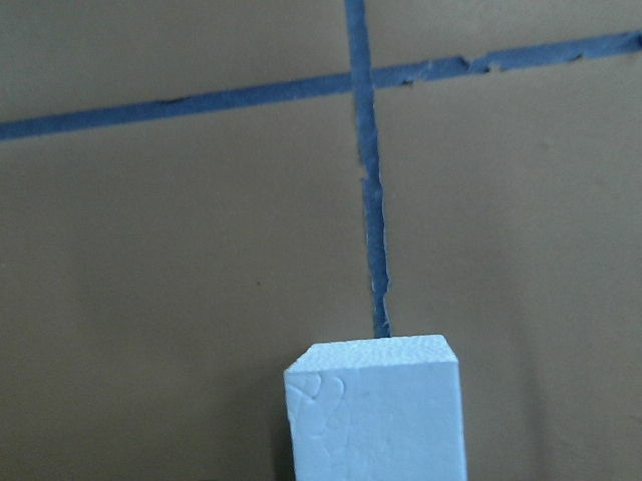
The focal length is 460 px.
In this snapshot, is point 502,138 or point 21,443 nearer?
point 502,138

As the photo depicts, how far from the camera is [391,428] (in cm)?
15.4

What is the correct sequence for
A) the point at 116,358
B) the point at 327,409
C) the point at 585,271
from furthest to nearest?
the point at 116,358, the point at 585,271, the point at 327,409

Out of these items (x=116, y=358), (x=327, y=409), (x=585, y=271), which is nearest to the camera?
(x=327, y=409)

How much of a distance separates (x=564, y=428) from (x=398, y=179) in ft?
0.434

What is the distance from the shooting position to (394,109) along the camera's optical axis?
22.1 cm

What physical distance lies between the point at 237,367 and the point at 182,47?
6.46 inches

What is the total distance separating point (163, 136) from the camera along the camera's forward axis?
0.237 meters

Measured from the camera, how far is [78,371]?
0.236 metres

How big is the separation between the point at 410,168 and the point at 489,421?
12.0 centimetres

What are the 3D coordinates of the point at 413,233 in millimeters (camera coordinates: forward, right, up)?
(217, 43, 2)

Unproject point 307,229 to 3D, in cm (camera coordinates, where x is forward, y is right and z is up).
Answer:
(22.4, -0.7, 0.4)

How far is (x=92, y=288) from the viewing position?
23.7 centimetres

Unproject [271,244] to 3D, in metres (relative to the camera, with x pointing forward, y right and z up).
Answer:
(0.226, -0.025, -0.002)

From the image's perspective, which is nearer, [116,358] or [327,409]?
[327,409]

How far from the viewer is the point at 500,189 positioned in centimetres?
21.2

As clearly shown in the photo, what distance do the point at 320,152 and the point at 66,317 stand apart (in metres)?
0.155

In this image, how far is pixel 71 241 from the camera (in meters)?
0.240

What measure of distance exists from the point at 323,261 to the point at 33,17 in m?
0.207

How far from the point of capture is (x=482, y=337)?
210mm

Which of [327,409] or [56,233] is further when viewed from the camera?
[56,233]

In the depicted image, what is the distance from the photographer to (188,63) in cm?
23.7
